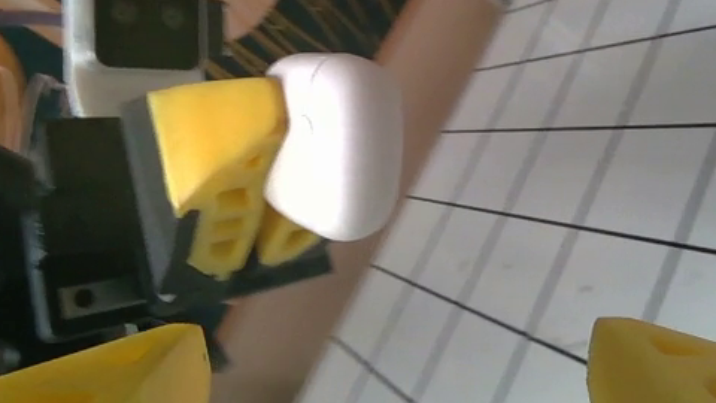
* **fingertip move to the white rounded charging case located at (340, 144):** left: 1.2 cm, up: 1.2 cm and forward: 4.8 cm
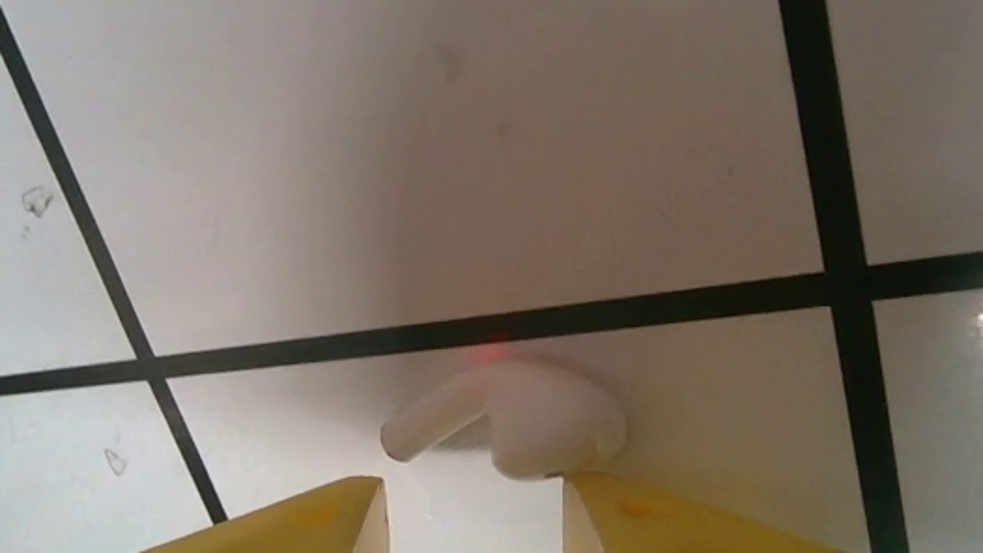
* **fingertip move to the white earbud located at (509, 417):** right: 0.4 cm, up: 0.9 cm and forward: 0.7 cm
